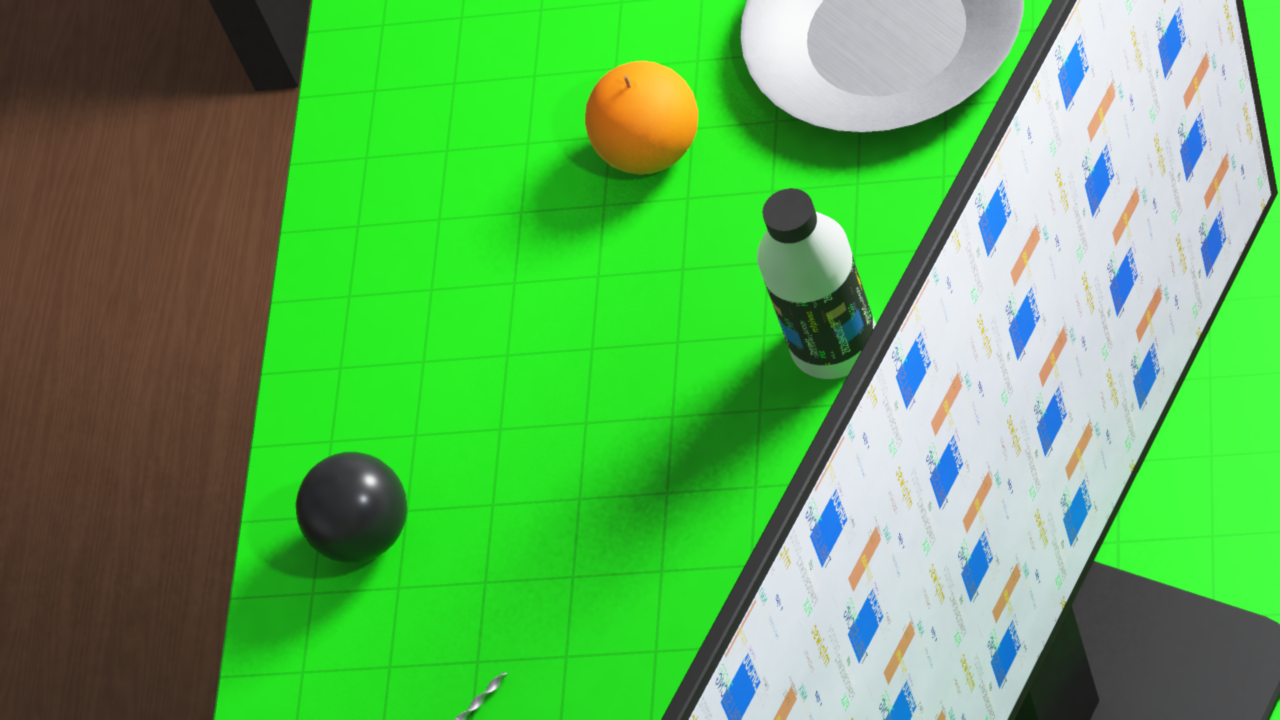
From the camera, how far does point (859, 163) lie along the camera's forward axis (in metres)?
2.538

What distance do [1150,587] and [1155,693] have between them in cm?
6.8

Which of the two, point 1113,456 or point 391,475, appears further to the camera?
point 391,475

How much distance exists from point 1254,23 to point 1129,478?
0.447m

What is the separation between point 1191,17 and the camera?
2074 millimetres

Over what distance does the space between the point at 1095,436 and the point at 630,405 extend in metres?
0.430

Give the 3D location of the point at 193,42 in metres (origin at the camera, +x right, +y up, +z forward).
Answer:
(-0.420, 0.299, 3.854)

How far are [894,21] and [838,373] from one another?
26.5 cm

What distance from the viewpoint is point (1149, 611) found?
7.563 feet

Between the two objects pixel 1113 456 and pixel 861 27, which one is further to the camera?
pixel 861 27

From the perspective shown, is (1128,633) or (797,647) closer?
(797,647)

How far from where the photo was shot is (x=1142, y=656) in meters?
2.290

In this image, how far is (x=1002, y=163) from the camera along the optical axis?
6.245 ft

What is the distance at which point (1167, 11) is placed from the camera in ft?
6.695

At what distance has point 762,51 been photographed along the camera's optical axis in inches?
101.72

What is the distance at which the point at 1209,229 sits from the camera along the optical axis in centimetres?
219.1

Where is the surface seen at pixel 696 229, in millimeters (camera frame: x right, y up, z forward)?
(35, 81, 2539)

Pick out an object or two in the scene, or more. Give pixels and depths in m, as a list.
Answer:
- bottle (813, 285): 2.375 m
